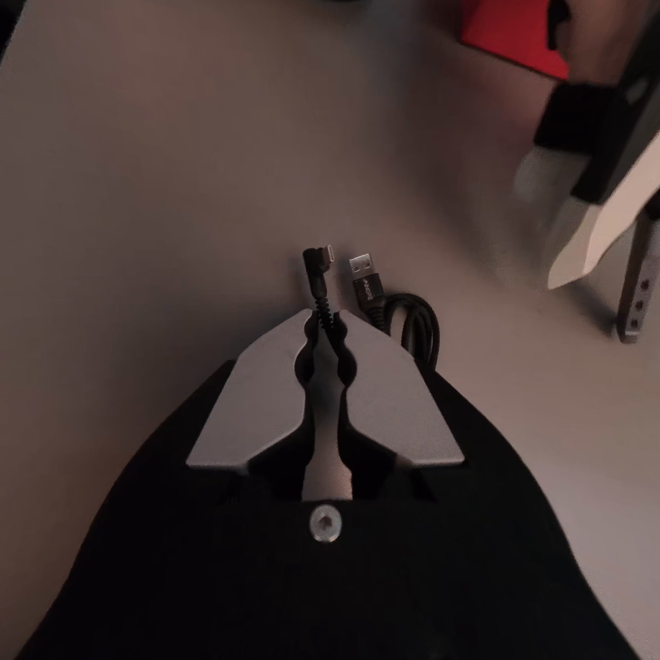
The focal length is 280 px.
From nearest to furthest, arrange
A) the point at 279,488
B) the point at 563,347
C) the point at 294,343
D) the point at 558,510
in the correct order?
the point at 294,343 < the point at 279,488 < the point at 558,510 < the point at 563,347

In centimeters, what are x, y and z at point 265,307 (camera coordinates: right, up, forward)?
(-3.5, 1.2, 15.1)

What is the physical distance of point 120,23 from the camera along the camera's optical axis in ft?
0.521

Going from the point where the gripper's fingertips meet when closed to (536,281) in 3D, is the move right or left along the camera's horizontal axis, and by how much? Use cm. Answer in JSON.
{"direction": "right", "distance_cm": 14.4}

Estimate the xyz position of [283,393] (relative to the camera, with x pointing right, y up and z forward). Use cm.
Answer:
(-1.4, -1.9, 8.3)

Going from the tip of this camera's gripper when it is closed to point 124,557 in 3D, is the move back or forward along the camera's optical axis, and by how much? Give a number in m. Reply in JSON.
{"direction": "back", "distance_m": 0.096}

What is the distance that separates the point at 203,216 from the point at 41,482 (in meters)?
0.143

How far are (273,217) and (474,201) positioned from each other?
0.455 feet

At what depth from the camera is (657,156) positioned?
0.327 ft

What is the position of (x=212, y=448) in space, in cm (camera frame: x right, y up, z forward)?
(-2.9, -2.9, 6.7)

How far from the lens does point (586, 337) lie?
19.3 cm

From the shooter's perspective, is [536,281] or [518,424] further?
[536,281]

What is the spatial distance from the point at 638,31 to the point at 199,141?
0.651 feet

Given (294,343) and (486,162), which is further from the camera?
(486,162)

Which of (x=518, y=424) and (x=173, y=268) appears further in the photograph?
(x=518, y=424)

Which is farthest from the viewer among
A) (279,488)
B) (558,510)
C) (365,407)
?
(558,510)

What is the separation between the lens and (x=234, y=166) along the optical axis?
0.160 metres

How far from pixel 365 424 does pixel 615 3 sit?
7.33 inches

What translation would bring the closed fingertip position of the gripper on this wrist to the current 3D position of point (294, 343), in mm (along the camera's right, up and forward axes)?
(-12, -12, -42)

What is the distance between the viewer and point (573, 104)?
121mm

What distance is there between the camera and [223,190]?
15.6cm

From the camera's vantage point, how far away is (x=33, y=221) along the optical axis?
13.4cm

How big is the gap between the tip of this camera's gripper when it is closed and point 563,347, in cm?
16.6

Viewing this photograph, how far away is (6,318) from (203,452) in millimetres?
135

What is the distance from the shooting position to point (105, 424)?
12.7 cm

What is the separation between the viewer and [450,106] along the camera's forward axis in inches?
7.91

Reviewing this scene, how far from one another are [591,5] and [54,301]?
0.265m
